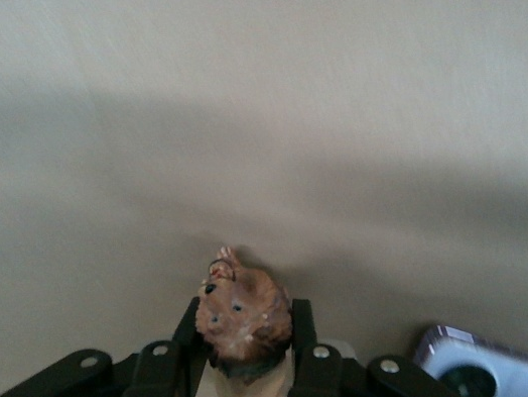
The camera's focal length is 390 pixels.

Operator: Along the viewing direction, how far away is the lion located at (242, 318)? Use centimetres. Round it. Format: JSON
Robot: {"result_cm": 12}
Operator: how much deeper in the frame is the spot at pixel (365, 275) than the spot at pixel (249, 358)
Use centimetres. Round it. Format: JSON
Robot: {"result_cm": 6}
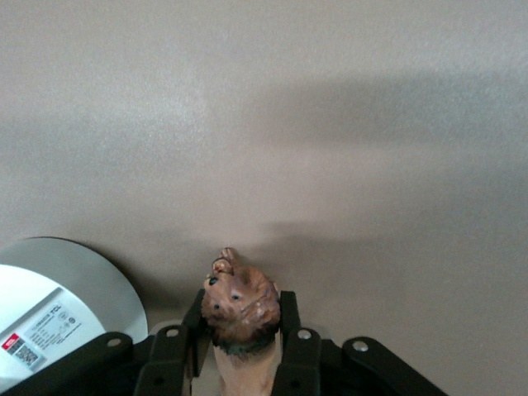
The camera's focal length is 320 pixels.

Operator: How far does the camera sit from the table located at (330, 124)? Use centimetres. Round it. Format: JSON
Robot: {"result_cm": 16}
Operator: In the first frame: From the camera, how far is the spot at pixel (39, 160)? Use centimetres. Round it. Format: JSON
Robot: {"result_cm": 18}
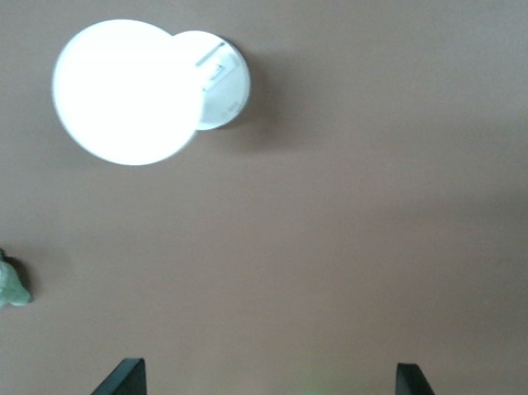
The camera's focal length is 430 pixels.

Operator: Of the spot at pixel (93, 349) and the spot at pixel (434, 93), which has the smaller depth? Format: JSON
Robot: {"result": "spot at pixel (434, 93)"}
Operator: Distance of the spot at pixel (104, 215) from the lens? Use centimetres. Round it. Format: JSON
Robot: {"result_cm": 64}
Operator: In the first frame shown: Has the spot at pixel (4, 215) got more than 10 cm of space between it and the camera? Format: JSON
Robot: {"result": true}
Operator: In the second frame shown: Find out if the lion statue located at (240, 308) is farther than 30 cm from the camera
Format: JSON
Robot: {"result": false}
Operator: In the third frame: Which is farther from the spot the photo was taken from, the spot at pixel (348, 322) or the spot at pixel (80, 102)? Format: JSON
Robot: {"result": "spot at pixel (348, 322)"}
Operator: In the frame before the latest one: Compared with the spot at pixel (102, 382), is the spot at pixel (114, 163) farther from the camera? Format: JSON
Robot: {"result": true}
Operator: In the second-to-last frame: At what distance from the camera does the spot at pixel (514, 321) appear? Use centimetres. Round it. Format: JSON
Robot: {"result_cm": 18}
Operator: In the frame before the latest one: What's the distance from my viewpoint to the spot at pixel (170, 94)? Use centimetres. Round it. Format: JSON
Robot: {"result_cm": 17}
